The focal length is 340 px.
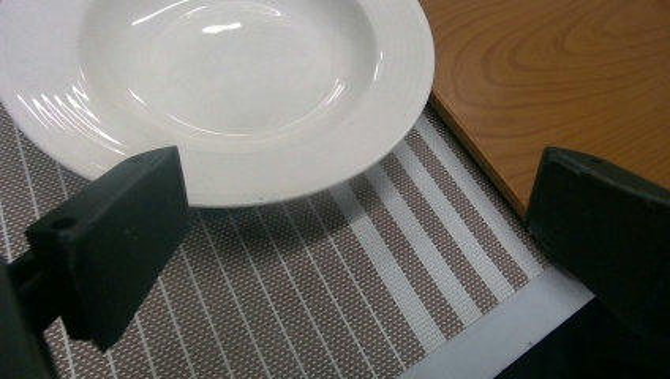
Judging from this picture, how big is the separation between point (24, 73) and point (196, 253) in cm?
10.7

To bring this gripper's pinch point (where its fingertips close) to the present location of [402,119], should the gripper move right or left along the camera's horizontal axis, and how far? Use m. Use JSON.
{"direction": "right", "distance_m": 0.027}

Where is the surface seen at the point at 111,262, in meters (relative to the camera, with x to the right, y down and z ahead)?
(-0.041, 0.013, 0.062)

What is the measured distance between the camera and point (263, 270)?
6.18 inches

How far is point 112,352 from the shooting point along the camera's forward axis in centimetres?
13.5

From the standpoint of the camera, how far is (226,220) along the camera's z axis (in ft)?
0.543

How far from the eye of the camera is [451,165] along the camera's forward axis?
19.7cm

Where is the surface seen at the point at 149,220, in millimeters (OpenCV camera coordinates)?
(-39, 6, 72)

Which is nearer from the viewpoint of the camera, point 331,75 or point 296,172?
point 296,172

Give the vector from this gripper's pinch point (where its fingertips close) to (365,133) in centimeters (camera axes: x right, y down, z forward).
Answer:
(1.0, -2.2, 5.3)

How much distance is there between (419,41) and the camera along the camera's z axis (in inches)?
7.46

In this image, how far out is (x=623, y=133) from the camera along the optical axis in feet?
0.723

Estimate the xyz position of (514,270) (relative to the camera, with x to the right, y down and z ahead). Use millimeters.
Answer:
(91, 41, 174)

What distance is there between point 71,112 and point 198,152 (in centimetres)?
5.6

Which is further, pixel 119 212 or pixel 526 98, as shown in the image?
pixel 526 98

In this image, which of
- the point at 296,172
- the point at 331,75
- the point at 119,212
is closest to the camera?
the point at 119,212

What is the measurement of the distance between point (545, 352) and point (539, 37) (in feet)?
0.708

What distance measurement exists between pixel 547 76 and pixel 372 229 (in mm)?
171

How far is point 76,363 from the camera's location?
0.131 meters

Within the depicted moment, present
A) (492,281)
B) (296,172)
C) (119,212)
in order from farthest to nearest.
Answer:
(492,281) → (296,172) → (119,212)

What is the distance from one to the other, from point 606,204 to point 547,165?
0.61 inches

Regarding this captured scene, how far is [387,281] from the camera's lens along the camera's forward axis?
0.532 feet

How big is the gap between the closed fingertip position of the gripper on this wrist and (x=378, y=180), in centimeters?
8.0

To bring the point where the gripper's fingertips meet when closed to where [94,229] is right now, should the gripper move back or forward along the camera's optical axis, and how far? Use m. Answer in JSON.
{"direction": "back", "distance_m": 0.051}

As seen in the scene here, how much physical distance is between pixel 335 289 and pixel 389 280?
2.6 cm

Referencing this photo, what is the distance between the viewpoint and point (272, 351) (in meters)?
0.143

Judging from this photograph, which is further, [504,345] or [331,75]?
[331,75]
